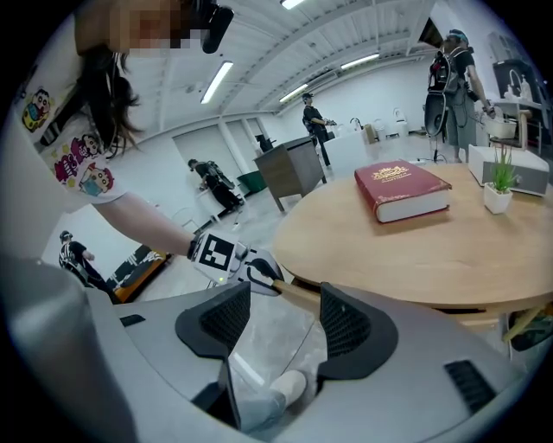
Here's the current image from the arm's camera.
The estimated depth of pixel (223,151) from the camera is 3.6m.
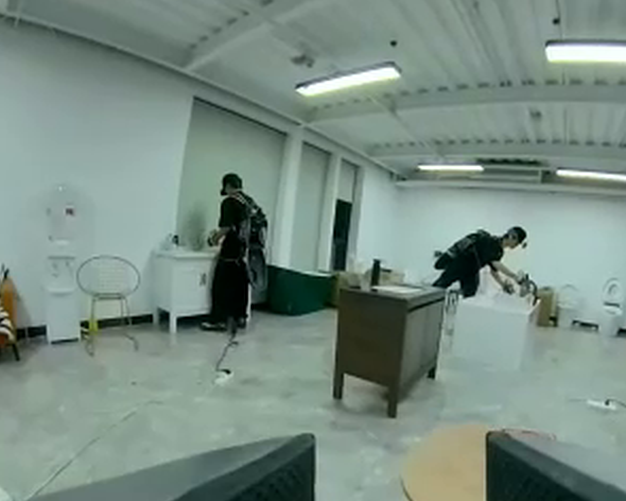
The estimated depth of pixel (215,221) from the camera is 4.1m.
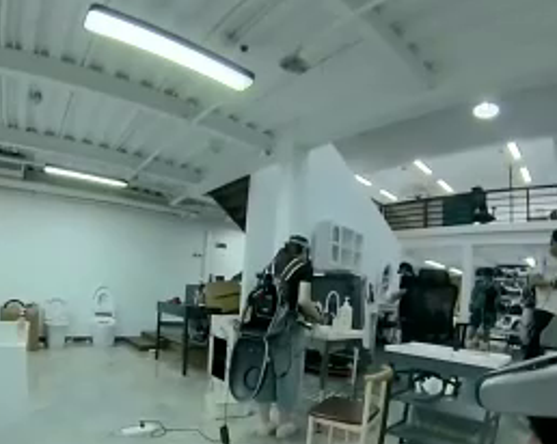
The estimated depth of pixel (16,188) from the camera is 4.3m.
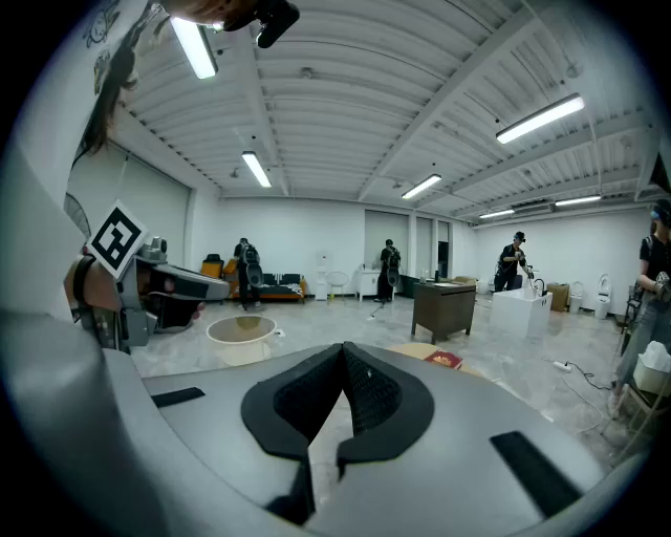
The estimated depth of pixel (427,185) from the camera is 2.6m.
